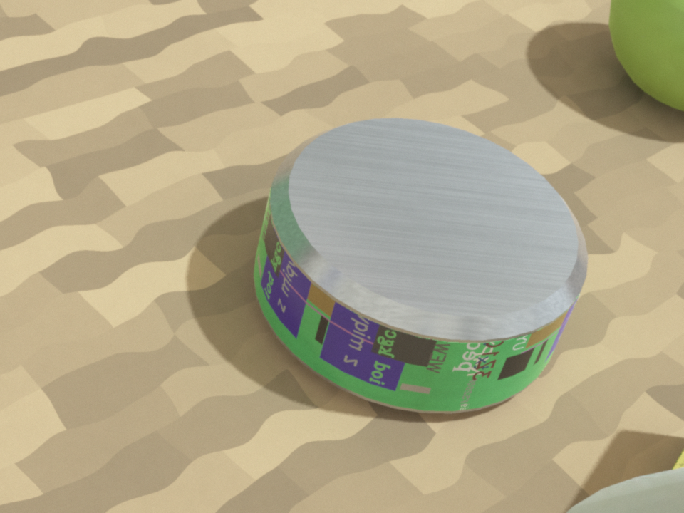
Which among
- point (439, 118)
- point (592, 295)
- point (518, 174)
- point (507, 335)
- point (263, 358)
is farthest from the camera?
point (439, 118)

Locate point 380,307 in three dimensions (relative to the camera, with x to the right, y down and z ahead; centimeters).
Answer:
(0.9, 1.2, 30.3)

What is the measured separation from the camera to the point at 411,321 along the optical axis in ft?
0.993

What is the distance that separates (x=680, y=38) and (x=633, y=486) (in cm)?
29.1

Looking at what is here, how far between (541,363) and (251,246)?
8.7 centimetres

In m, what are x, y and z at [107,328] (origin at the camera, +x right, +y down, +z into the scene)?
(-0.060, 0.018, 0.326)

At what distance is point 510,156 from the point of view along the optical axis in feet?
1.168

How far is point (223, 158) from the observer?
0.386 m

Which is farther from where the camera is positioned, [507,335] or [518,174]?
[518,174]

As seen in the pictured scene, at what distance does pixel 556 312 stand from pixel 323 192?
2.60 inches

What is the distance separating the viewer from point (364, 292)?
0.304 meters

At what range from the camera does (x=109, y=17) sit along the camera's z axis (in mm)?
428

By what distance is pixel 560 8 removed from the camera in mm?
496

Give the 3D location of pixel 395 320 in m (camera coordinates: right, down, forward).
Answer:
(0.013, 0.015, 0.303)

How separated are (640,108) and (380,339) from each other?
19.1 centimetres

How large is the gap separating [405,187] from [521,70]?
0.454 feet

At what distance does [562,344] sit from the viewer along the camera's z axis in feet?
1.169

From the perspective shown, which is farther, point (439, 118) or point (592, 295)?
point (439, 118)

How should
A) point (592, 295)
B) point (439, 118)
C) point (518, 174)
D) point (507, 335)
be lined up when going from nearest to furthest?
1. point (507, 335)
2. point (518, 174)
3. point (592, 295)
4. point (439, 118)

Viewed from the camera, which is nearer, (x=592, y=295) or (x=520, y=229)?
(x=520, y=229)

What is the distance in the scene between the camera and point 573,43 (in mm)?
479

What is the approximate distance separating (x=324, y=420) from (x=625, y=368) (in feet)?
0.298

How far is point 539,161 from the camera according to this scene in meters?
0.418
